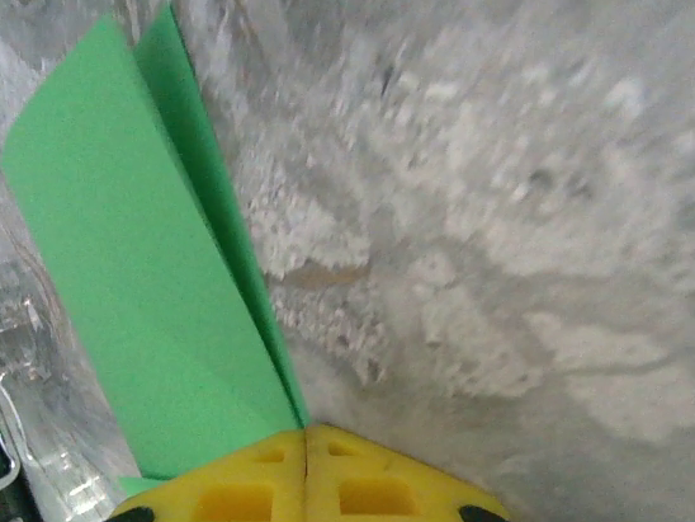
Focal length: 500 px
wrist frame vert delta from the tool axis to the green paper located at (162,57): 6.7 centimetres up
the green paper located at (162,57) left/right of gripper: left
fingers to the green paper located at (162,57) forward along the tool axis: 3.4 centimetres
